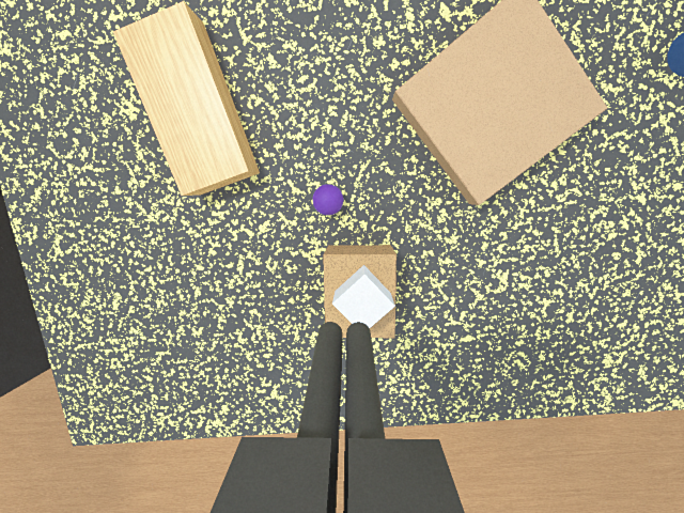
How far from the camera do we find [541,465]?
1.10 m

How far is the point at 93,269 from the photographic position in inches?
12.41

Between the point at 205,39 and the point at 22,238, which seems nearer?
the point at 205,39

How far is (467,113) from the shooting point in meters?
0.25

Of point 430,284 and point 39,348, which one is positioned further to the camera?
point 39,348

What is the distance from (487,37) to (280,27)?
0.16 m

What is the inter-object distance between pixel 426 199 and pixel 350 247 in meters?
0.08

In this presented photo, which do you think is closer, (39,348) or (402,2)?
(402,2)

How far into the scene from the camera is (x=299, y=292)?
311mm

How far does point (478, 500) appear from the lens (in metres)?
1.13

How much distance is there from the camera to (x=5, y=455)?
118.1 centimetres

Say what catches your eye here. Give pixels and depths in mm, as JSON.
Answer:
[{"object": "block", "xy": [362, 298], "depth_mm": 231}, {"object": "ball", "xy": [327, 199], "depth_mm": 269}, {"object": "box", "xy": [346, 267], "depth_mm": 258}]

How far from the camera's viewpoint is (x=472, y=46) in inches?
9.60

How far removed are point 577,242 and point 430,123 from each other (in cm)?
16.4

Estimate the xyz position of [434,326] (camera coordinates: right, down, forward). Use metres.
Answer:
(0.084, 0.063, 0.311)

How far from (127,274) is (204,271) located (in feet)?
0.24

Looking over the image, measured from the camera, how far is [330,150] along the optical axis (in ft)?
0.94

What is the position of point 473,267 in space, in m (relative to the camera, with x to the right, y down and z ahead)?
(0.115, 0.010, 0.299)
